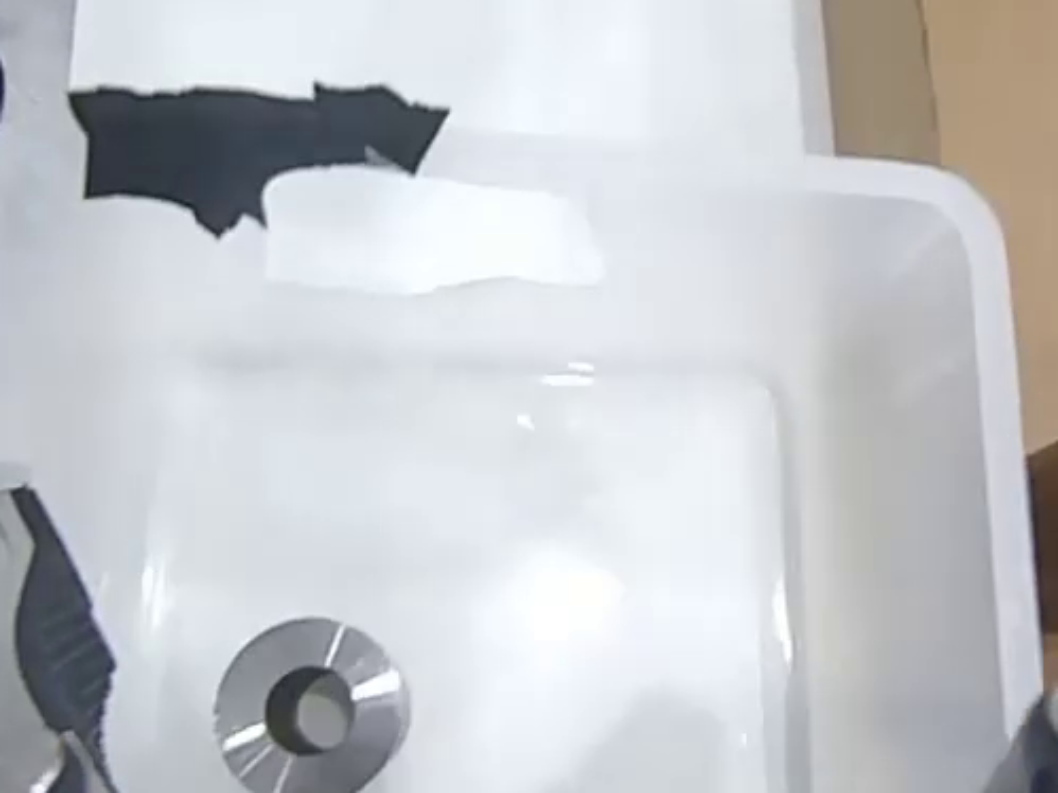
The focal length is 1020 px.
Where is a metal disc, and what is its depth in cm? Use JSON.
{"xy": [310, 715], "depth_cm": 20.7}
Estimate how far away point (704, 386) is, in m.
0.289
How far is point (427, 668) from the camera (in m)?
0.262
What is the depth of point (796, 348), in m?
0.279
